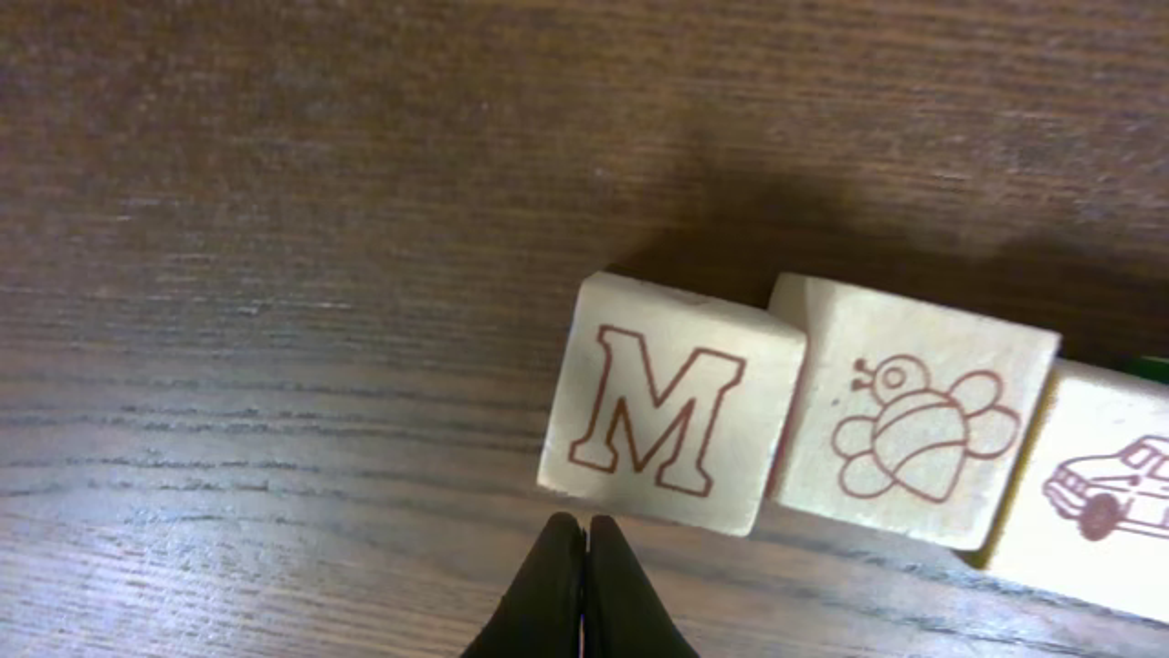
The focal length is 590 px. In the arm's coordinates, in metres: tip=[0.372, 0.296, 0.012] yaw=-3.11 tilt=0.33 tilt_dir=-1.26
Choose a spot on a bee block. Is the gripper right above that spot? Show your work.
Bee block: at (923, 371)
Where the gripper would land: (588, 496)
Offset right in the picture ≈ 0.045 m
Offset up in the picture ≈ 0.032 m
Picture right, in the arm's axes = (cos(yaw), sin(yaw)) = (cos(-3.11), sin(-3.11)) = (-1.000, -0.032)
Picture up, in the arm's axes = (-sin(yaw), cos(yaw)) = (0.032, -1.000)
Move = offset right · picture right + offset up · picture up = 0.045 · (-1.000, -0.032) + 0.032 · (0.032, -1.000) = (-0.044, -0.033) m
Goal = tip + move = (0.372, 0.296) + (-0.044, -0.033) = (0.328, 0.263) m
Distance to move = √((-0.044)² + (-0.033)²) = 0.055 m
Lined up (within 0.02 m)? 0.055 ≥ 0.02, so no
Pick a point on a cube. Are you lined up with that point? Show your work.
Cube: at (1078, 545)
Where the gripper would land: (588, 496)
Offset right in the picture ≈ 0.066 m
Offset up in the picture ≈ 0.009 m (measured in the arm's xy plane; from this camera angle, the point appears below the landing spot)
Picture right, in the arm's axes = (cos(yaw), sin(yaw)) = (cos(-3.11), sin(-3.11)) = (-1.000, -0.032)
Picture up, in the arm's axes = (-sin(yaw), cos(yaw)) = (0.032, -1.000)
Move = offset right · picture right + offset up · picture up = 0.066 · (-1.000, -0.032) + 0.009 · (0.032, -1.000) = (-0.066, -0.011) m
Goal = tip + move = (0.372, 0.296) + (-0.066, -0.011) = (0.306, 0.285) m
Distance to move = √((-0.066)² + (-0.011)²) = 0.067 m
Lined up (within 0.02 m)? 0.067 ≥ 0.02, so no
